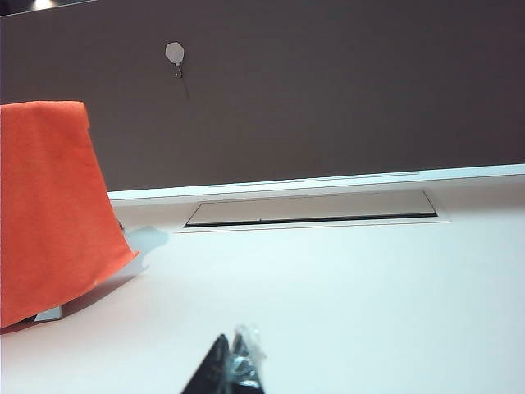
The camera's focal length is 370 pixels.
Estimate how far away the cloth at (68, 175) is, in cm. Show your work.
Real size ~ 21.6 cm
Opposite edges: (68, 102), (68, 300)
Size in the image = 300 - 102 = 198 px
Depth = focal length * real size / size in the image = 370 * 21.6 / 198 = 40.4 cm
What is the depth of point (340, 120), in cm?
59.9
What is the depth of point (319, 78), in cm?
57.7
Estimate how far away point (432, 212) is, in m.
0.522
